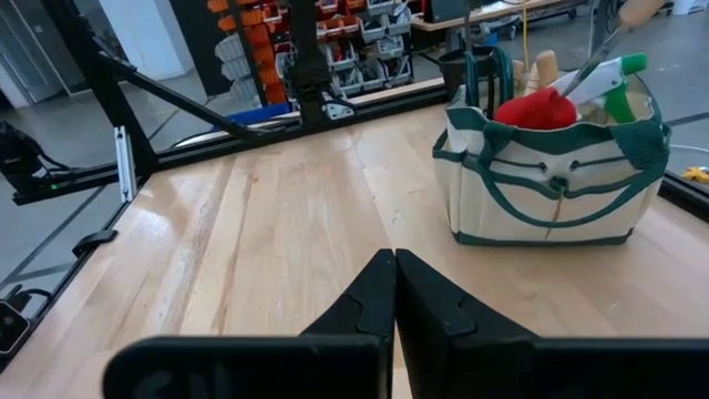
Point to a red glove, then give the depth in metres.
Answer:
[536,109], 0.283 metres

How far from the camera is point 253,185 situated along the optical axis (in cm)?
61.3

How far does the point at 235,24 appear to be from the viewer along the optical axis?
97.92 inches

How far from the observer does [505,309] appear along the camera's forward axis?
314 millimetres

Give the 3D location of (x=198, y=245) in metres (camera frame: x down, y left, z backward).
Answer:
(0.061, 0.217, -0.491)

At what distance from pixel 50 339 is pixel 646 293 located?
592 millimetres

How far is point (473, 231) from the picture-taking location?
0.369 meters

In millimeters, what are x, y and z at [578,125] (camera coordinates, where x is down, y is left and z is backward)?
(-56, -166, -266)

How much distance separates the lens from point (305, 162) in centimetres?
65.6

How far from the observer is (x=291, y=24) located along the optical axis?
24.19 inches

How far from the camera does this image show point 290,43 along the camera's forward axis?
0.676 m

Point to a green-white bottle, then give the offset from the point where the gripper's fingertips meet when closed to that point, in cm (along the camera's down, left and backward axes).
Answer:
(608, 77), offset (-12.1, -19.8, -18.4)

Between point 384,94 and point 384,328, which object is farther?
point 384,94

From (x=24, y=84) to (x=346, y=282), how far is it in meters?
6.317

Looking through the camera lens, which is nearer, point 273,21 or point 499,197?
point 499,197

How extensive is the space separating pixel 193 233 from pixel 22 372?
0.229m

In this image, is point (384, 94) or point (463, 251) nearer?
point (463, 251)

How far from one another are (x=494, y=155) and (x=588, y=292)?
0.146 metres

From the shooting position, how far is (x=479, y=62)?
0.399 metres
